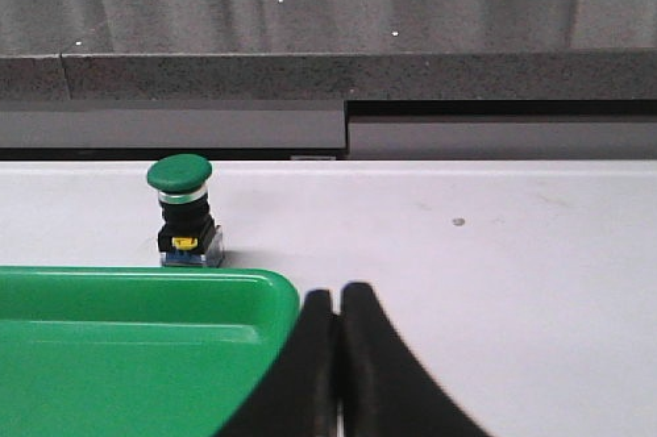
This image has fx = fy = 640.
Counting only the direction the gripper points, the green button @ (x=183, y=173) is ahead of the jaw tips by 26 centimeters.
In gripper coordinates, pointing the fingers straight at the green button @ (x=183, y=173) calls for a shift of 9 centimeters left and 7 centimeters down.
